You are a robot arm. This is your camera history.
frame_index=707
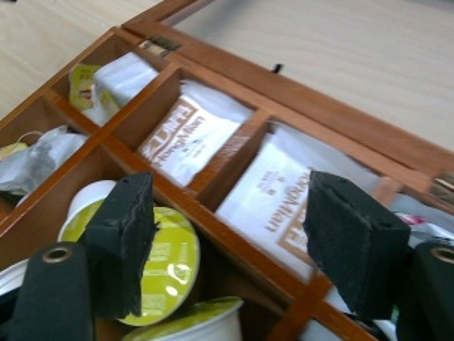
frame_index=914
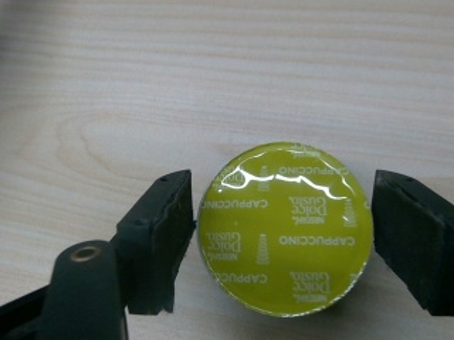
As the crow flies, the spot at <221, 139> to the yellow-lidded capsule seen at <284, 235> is 7.5 cm.
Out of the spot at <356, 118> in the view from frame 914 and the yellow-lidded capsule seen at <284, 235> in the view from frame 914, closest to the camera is the yellow-lidded capsule seen at <284, 235> in the view from frame 914.
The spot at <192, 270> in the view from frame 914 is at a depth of 12.6 cm.
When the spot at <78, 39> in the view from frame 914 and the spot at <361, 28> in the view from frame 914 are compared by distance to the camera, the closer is the spot at <361, 28> in the view from frame 914.
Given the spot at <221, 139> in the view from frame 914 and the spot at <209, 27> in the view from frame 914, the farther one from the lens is the spot at <209, 27> in the view from frame 914.
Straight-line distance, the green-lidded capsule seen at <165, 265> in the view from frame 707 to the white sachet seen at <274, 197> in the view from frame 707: 5.6 cm.
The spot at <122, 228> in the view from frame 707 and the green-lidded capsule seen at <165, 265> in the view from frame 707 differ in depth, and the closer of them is the spot at <122, 228> in the view from frame 707.
